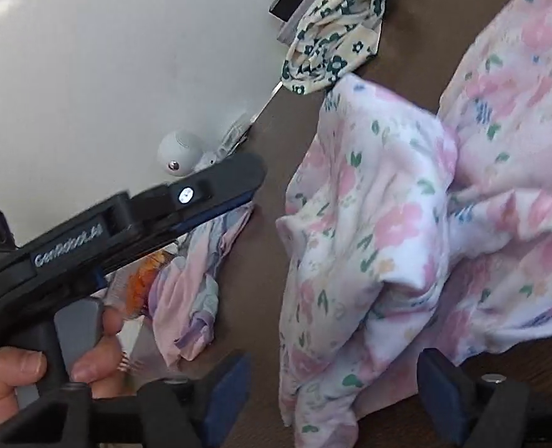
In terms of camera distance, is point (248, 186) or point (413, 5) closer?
point (248, 186)

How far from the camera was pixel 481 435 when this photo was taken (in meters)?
0.07

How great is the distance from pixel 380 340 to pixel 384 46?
34.5cm

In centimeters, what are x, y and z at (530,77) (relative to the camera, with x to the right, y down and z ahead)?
(9.1, -5.5, 14.6)

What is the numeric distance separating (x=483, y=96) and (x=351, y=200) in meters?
0.07

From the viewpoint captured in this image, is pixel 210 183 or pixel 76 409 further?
pixel 210 183

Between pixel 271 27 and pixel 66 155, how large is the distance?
0.55m

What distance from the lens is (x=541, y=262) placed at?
4.42 inches

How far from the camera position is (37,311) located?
0.679 ft

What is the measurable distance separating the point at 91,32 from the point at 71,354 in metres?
0.70

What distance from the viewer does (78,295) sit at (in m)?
0.22

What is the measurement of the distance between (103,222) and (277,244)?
0.753ft

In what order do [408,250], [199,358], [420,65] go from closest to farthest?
1. [408,250]
2. [420,65]
3. [199,358]

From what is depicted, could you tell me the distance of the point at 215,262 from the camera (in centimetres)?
55.0

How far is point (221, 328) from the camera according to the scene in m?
0.45

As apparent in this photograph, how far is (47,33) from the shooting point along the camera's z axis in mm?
757

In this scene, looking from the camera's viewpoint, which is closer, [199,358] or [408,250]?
[408,250]

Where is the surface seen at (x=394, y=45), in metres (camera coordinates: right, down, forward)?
(0.102, -0.162, 0.387)

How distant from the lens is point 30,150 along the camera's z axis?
0.97m

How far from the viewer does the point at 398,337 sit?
0.442 ft

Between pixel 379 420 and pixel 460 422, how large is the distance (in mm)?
110

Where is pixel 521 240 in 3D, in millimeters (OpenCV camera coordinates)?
(69, 4, 118)

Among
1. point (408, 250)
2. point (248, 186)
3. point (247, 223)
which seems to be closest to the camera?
point (408, 250)
